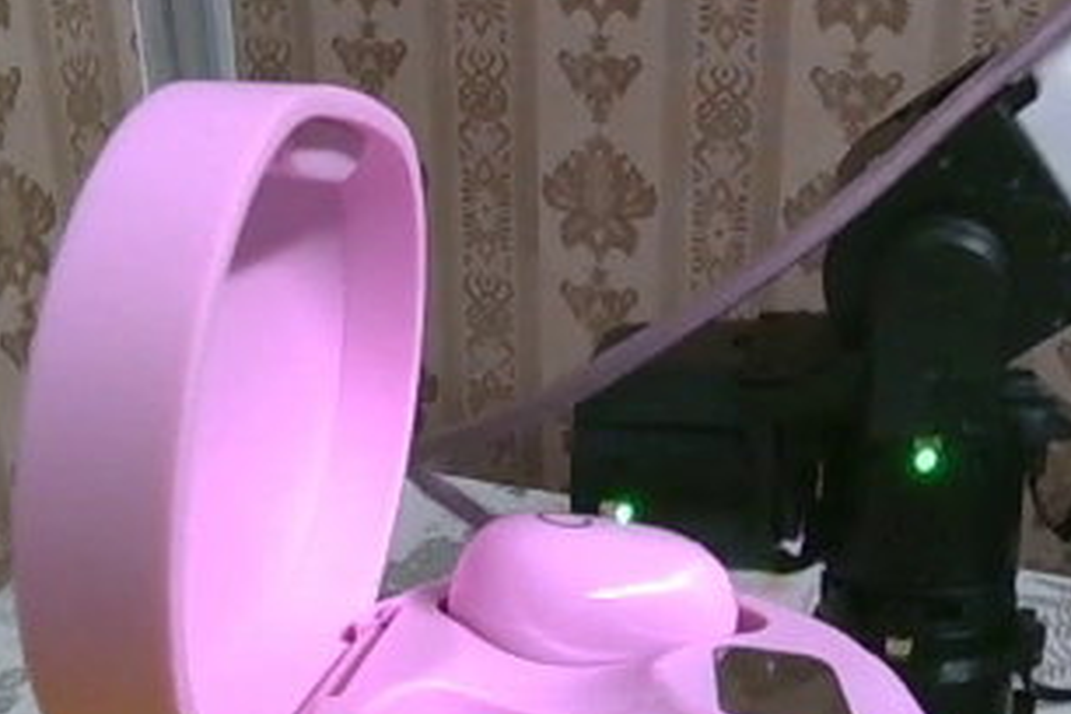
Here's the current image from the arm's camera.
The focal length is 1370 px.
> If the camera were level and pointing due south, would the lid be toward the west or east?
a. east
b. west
a.
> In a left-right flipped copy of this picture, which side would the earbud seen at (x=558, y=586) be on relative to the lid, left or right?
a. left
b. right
a.
